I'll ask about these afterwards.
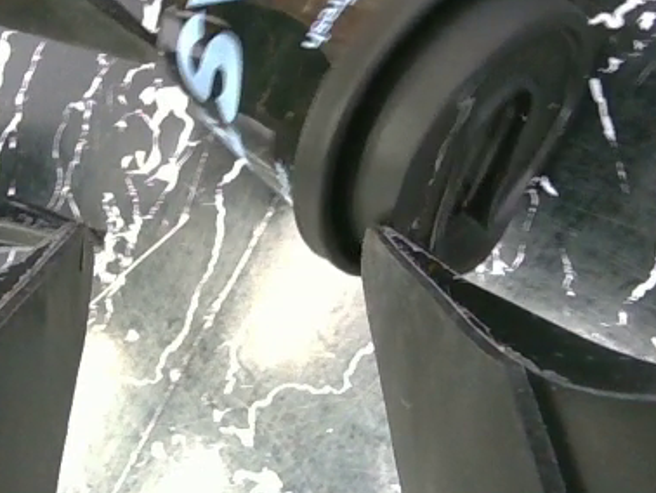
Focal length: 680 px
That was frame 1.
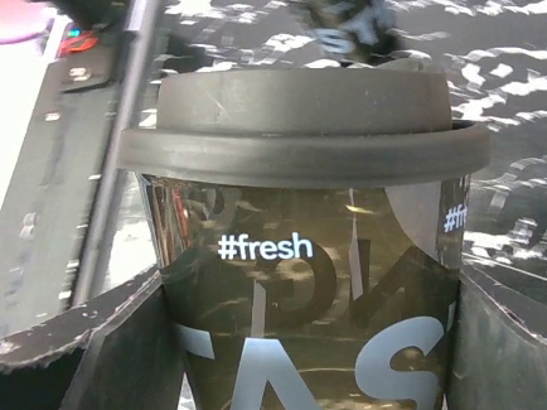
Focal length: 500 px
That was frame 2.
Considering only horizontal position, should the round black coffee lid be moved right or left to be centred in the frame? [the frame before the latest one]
left
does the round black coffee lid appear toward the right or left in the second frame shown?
right
